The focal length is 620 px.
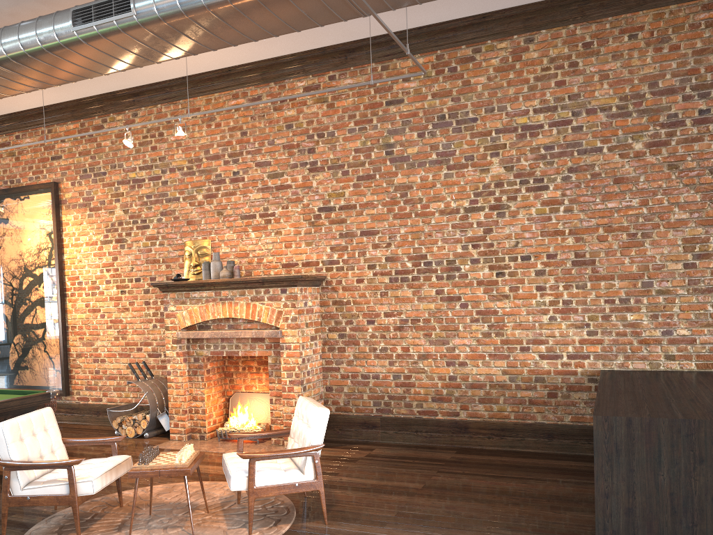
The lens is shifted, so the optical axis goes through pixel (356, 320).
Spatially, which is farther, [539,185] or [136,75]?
[136,75]

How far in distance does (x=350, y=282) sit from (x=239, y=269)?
1486mm

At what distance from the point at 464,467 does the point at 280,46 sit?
4.82 metres

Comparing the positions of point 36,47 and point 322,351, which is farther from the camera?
point 322,351

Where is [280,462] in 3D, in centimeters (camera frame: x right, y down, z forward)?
(-58, 109, 473)

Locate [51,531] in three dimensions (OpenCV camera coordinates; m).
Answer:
(-2.23, 1.54, 4.52)

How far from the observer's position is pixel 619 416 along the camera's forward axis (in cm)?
382

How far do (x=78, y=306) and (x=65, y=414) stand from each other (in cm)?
157

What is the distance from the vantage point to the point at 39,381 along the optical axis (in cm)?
891

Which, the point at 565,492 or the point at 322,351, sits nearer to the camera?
the point at 565,492

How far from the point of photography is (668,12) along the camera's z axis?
223 inches

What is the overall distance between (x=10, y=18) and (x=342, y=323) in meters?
4.42

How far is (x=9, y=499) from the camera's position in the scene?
4.32 meters

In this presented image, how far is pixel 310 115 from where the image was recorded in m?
7.09

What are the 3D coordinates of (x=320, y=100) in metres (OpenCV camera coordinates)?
(-0.41, -2.50, 7.04)

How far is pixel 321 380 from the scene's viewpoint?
7165 millimetres

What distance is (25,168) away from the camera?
29.1ft

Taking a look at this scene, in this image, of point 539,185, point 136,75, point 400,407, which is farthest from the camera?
point 136,75

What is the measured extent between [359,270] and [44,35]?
366cm

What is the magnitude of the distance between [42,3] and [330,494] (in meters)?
5.08

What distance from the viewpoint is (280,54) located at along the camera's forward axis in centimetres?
695

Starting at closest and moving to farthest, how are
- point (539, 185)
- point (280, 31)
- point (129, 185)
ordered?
1. point (280, 31)
2. point (539, 185)
3. point (129, 185)

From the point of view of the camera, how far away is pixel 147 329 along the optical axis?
26.8 ft
